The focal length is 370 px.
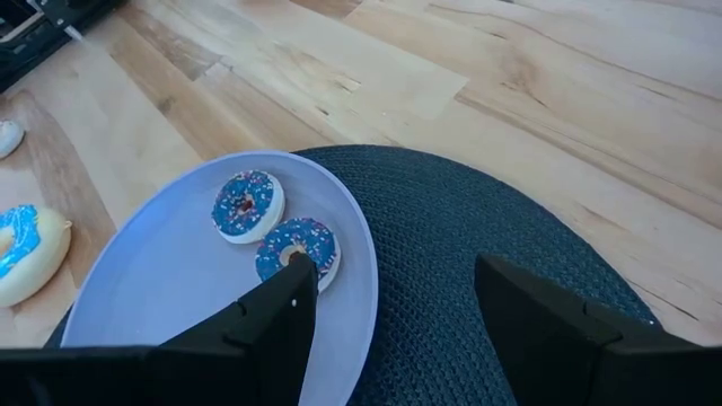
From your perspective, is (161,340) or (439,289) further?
(161,340)

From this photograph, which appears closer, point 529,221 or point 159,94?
point 529,221

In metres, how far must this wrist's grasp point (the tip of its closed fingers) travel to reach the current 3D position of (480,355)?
0.090

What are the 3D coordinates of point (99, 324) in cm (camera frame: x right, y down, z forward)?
(-16.2, 7.4, 22.5)

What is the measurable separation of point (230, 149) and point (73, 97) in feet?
0.878

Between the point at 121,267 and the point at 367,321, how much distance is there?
0.592 feet

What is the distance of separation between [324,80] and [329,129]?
0.054 m

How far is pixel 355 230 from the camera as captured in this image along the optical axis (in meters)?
0.198

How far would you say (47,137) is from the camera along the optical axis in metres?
0.392

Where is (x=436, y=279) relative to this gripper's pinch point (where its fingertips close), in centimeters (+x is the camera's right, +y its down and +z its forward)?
(2.8, 2.1, 8.3)

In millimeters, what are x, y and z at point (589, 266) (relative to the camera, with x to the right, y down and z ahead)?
(108, 29, 173)

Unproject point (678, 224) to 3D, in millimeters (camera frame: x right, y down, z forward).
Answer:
(151, 10, 173)

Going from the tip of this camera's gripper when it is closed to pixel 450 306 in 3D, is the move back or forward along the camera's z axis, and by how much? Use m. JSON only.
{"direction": "forward", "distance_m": 0.075}

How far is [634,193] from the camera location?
0.186 m

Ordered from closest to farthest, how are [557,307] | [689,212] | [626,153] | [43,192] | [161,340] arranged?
[557,307]
[689,212]
[626,153]
[161,340]
[43,192]

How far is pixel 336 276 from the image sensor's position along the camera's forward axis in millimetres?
199

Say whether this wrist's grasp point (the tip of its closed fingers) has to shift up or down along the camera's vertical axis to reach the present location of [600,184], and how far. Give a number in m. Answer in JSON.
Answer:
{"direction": "up", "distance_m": 0.029}

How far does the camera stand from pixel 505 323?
88 mm

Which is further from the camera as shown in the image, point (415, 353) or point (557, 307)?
point (415, 353)

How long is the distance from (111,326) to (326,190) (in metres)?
0.159

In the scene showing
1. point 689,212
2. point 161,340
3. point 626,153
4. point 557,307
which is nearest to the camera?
point 557,307

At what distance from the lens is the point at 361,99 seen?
27.7 centimetres

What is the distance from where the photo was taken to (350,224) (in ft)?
0.668

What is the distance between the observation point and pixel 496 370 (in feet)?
0.536

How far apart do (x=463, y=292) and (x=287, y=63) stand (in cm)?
25.0

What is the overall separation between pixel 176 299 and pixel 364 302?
0.430 ft

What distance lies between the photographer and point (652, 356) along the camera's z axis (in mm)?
50
